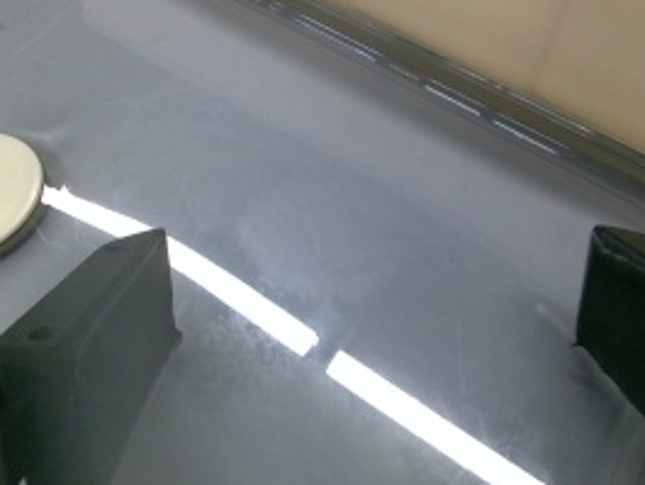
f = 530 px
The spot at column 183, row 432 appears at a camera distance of 3.9 inches.
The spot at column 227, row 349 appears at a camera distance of 4.1 inches.
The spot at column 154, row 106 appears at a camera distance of 5.4 inches.
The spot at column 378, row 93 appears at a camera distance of 5.4 inches.
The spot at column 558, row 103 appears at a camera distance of 5.2 inches.
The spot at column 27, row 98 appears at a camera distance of 5.4 inches.
